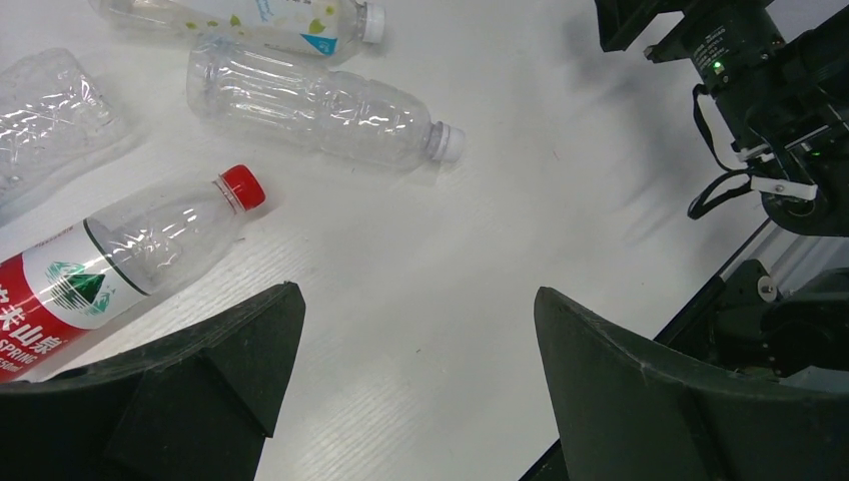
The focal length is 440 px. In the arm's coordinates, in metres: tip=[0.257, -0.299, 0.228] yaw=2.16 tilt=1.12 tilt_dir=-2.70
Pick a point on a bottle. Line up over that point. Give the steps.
Bottle: at (148, 245)
Going straight down, the gripper lands at: (347, 317)
Error right in the picture ≈ -0.134 m
Error up in the picture ≈ 0.041 m
Picture right, in the arm's axes = (cos(yaw), sin(yaw)) = (cos(2.16), sin(2.16)) = (-0.556, 0.831)
Picture up, in the arm's axes = (-sin(yaw), cos(yaw)) = (-0.831, -0.556)
Move = error right * picture right + error up * picture up = -0.134 * (-0.556, 0.831) + 0.041 * (-0.831, -0.556) = (0.040, -0.134) m
Goal = tip + move = (0.257, -0.299) + (0.040, -0.134) = (0.297, -0.433) m
Distance to move = sqrt(0.040^2 + (-0.134)^2) = 0.140 m
Lined up before the move (within 0.02 m)? 0.140 >= 0.02, so no
